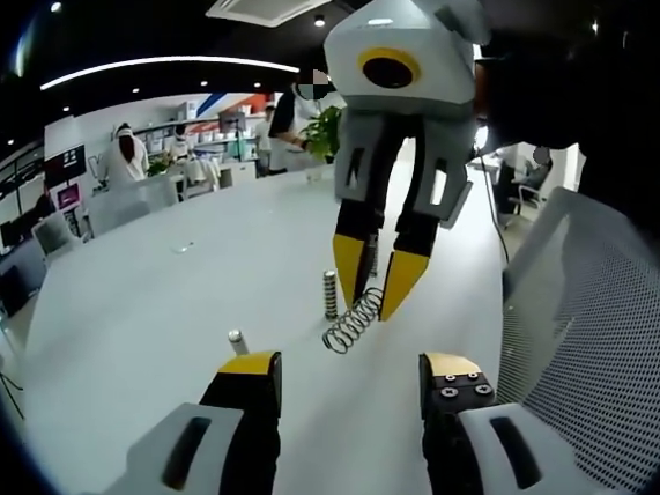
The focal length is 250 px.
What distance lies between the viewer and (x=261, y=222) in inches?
23.70

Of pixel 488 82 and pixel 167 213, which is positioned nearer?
pixel 488 82

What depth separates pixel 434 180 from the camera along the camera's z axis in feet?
0.41

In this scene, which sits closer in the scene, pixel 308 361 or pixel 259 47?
pixel 308 361

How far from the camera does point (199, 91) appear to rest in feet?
10.50

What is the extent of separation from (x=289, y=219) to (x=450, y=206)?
1.729ft

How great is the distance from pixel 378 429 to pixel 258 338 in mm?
153

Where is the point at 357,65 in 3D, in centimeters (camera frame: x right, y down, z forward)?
(1.2, -8.5, 9.0)

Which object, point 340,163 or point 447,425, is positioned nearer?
point 447,425

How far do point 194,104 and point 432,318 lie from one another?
4809 millimetres

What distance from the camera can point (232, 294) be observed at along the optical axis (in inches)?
12.44

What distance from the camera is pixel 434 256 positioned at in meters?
0.39

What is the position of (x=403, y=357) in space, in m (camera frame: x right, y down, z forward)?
(0.070, 0.105, 0.208)

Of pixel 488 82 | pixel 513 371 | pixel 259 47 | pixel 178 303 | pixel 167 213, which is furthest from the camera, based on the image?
pixel 259 47

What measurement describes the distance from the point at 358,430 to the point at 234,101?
16.845 ft

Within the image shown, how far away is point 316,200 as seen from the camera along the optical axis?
0.78m

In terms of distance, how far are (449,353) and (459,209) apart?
0.518 feet

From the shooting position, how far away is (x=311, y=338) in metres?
0.24

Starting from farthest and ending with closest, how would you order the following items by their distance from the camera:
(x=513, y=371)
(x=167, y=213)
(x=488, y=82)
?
(x=167, y=213), (x=513, y=371), (x=488, y=82)

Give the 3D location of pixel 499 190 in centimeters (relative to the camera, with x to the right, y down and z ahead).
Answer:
(214.5, -72.9, 248.8)

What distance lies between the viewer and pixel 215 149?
11.611 ft

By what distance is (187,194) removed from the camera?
222.4 cm

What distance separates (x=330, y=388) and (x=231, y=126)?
4272 millimetres
